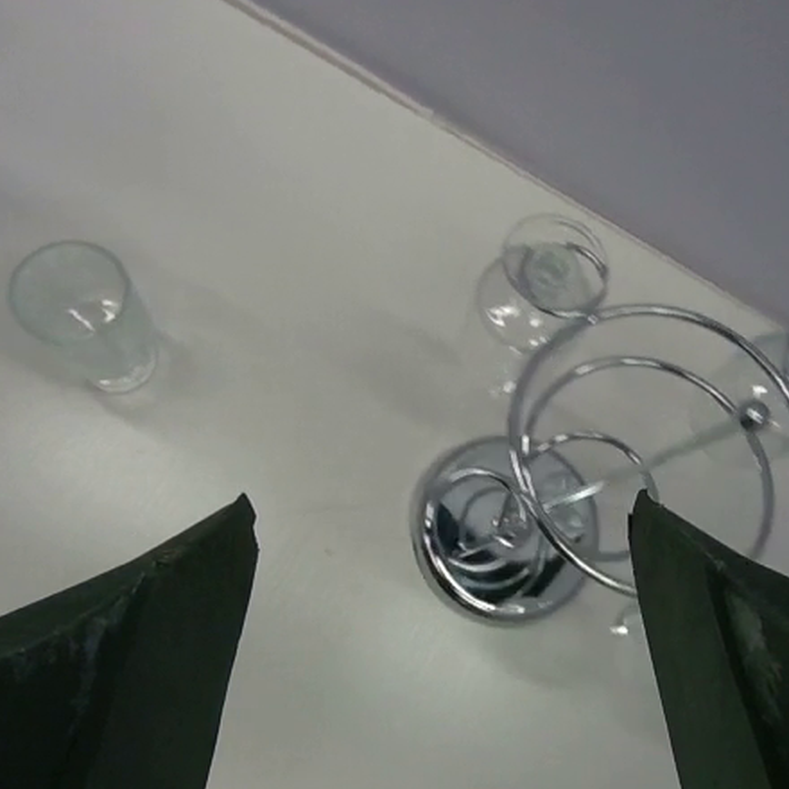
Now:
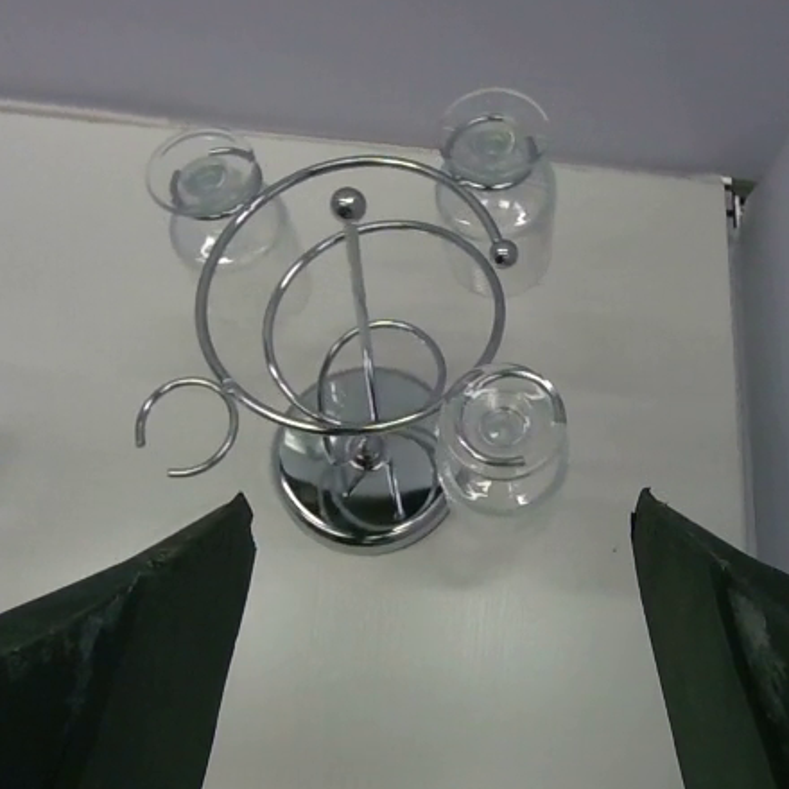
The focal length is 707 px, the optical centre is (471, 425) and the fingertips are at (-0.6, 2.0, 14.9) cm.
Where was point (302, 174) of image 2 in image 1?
[645, 310]
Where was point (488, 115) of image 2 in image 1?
out of view
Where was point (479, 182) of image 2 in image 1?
out of view
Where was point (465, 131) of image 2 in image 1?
out of view
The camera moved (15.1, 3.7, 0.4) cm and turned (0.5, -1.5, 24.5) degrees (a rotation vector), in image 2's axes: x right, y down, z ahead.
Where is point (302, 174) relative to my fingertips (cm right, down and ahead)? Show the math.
Match in image 1: (645, 310)
Lens distortion: small
Corrected for the turn = (645, 310) rotated by (-0.5, 1.5, -24.5) degrees = (601, 250)
Shift in x = 601 - 302 = 299 px
Pixels from centre = 601 - 471 = 130 px
Depth = (focal length * move right - pixels from centre * move ahead) / shift = (707 * 15.1 - 130 * 0.4) / 299 = (10675.7 - 52) / 299 = 10623.7 / 299 = 35.5 cm
Right of the camera = (x - centre x) * depth / focal length = (302 - 471) * 35.5 / 707 = -8.5 cm
Down from the camera = (y - centre y) * depth / focal length = (174 - 425) * 35.5 / 707 = -12.6 cm
From the fingertips = (right, down, depth) - fingertips = (-8.5, -12.6, 35.5) - (-0.6, 2.0, 14.9) = (-7.9, -14.6, 20.6) cm
Would the fingertips close on that exact spot? no
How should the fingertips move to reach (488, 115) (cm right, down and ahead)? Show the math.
Match in image 1: out of view, so can't triangulate
Depth ~ 34.9 cm
Right of the camera = (x - centre x) * depth / focal length = (488 - 471) * 34.9 / 707 = 0.8 cm
Down from the camera = (y - centre y) * depth / focal length = (115 - 425) * 34.9 / 707 = -15.3 cm
From the fingertips = (right, down, depth) - fingertips = (0.8, -15.3, 34.9) - (-0.6, 2.0, 14.9) = (1.4, -17.3, 20.0) cm
Would the fingertips close on that exact spot? no
